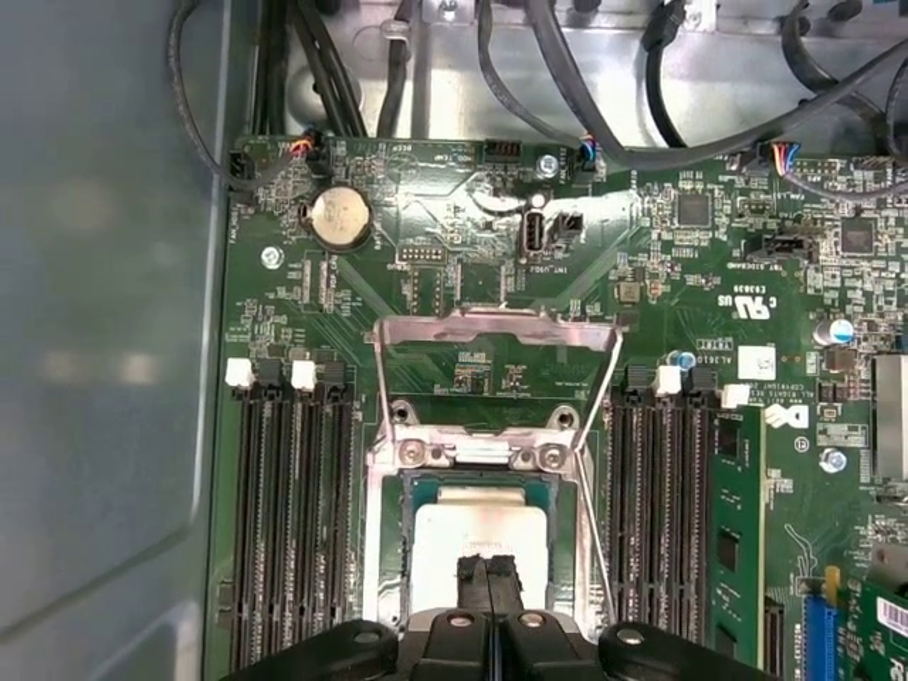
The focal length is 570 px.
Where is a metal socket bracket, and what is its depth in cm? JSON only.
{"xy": [483, 451], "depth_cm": 18.6}
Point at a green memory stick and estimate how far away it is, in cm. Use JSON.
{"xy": [731, 527], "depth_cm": 17.3}
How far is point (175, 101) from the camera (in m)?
0.161
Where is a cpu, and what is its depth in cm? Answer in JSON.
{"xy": [475, 529], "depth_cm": 18.1}
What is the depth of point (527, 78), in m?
0.214
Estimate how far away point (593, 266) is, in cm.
19.6
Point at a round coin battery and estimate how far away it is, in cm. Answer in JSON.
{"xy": [342, 216], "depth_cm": 19.0}
